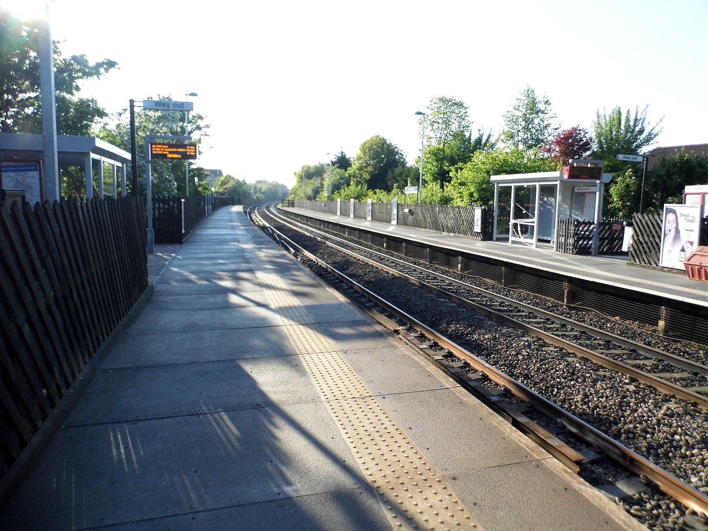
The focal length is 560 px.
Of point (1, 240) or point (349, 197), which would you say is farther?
point (349, 197)

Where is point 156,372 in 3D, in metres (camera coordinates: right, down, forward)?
(-2.14, 1.16, 6.09)

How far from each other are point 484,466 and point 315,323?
478 cm

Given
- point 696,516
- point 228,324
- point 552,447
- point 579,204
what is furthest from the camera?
point 579,204

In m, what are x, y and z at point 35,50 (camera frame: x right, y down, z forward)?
(-15.67, -10.55, 27.56)

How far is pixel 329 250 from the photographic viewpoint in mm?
21250

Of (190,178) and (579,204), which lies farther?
(190,178)

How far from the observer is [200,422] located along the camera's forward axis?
474 cm

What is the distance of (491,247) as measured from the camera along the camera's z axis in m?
19.6

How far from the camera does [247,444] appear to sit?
432 cm

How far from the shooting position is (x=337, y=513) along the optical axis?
11.2 ft

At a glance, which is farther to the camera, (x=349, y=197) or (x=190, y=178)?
(x=349, y=197)

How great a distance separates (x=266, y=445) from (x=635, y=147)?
139 feet

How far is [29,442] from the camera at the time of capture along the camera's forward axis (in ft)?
13.0

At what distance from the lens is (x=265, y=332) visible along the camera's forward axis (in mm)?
7965

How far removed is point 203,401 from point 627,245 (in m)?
13.5

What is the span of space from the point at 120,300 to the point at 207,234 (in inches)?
793

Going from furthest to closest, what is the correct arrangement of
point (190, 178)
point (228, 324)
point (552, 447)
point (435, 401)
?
point (190, 178)
point (228, 324)
point (435, 401)
point (552, 447)

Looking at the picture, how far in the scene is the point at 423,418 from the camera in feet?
16.1

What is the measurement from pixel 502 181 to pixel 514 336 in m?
14.4

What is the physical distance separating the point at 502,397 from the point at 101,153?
44.7 feet

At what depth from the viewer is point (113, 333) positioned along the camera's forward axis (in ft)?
23.3

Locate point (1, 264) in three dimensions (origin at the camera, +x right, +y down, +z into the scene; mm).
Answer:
(-2340, -3, 3721)
